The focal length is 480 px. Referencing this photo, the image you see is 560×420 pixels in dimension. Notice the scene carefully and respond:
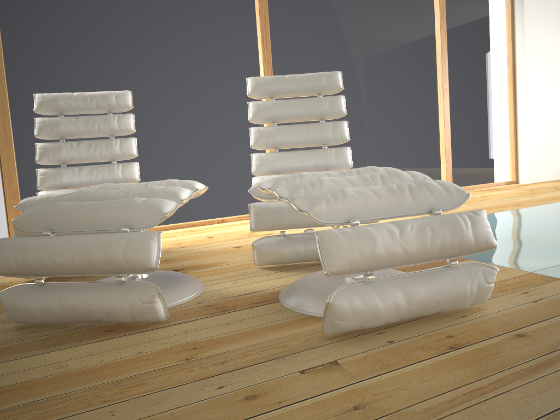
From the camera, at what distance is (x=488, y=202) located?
3877 mm

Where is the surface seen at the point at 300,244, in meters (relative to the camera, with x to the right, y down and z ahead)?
(0.09, 0.21, 2.13)

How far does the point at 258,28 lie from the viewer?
3.84 m

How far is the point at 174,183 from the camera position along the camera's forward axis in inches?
75.0

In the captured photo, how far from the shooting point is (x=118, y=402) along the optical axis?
1.06m

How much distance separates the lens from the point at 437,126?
469cm

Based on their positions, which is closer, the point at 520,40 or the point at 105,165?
the point at 105,165

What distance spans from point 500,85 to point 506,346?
447 centimetres

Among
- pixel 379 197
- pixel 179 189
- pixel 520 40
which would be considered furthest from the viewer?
pixel 520 40

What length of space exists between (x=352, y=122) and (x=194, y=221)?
5.39ft

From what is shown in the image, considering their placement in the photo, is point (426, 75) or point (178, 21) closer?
point (178, 21)

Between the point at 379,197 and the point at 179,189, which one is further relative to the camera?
the point at 179,189

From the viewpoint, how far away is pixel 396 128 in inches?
176

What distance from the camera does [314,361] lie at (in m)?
1.19

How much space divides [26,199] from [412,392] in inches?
77.7

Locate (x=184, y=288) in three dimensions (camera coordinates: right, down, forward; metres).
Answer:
(-0.36, 0.35, 1.83)

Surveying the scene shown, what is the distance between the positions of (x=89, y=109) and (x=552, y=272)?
8.50 feet

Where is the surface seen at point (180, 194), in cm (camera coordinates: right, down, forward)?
(-36, 0, 173)

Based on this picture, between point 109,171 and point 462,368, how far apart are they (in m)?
2.30

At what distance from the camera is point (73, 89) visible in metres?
3.27

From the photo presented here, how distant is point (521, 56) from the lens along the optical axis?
500cm

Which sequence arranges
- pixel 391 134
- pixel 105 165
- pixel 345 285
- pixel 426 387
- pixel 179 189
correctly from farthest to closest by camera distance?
1. pixel 391 134
2. pixel 105 165
3. pixel 179 189
4. pixel 345 285
5. pixel 426 387

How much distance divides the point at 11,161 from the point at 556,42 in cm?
529
